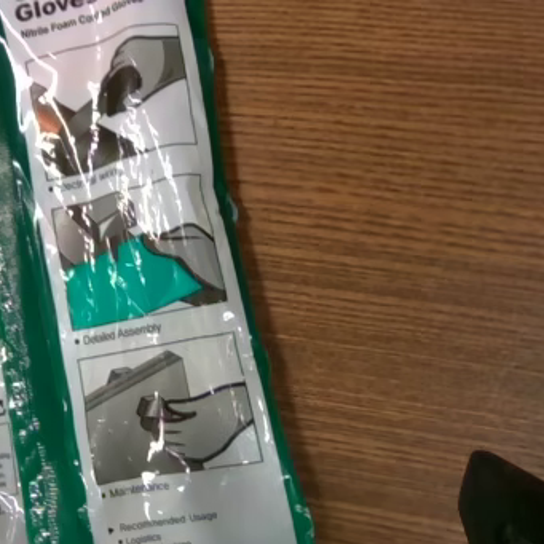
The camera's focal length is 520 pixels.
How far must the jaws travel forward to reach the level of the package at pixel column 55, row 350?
6.4 cm
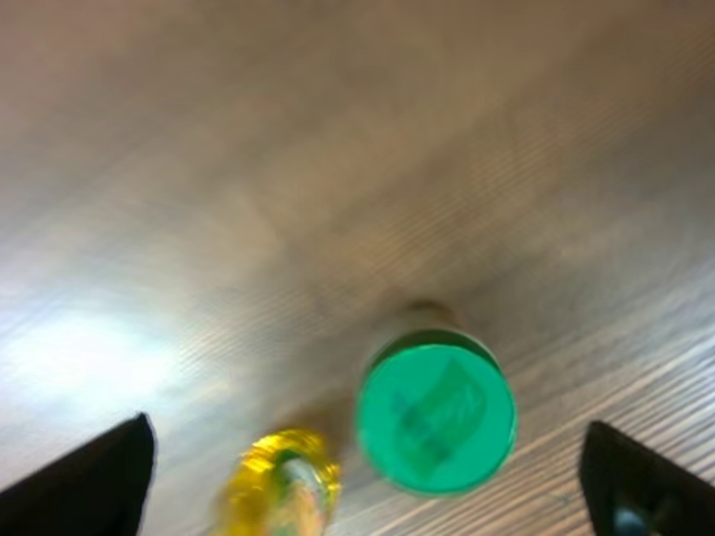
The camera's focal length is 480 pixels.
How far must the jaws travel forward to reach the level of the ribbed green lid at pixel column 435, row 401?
8.7 cm
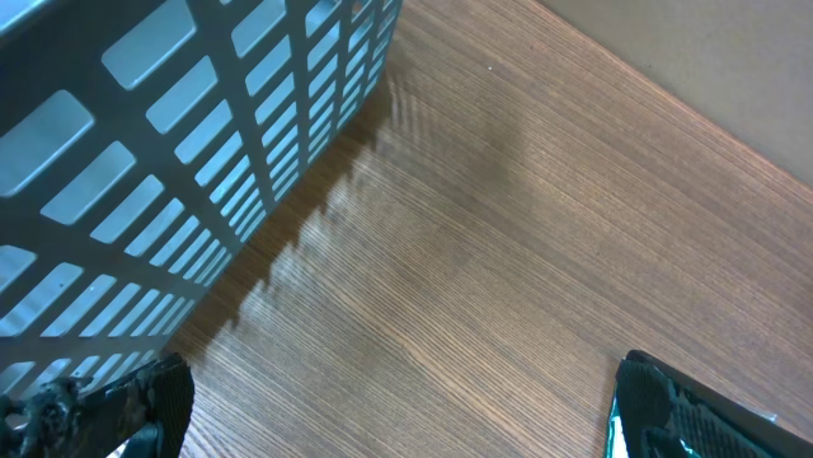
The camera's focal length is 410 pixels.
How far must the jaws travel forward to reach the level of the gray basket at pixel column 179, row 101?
5.9 cm
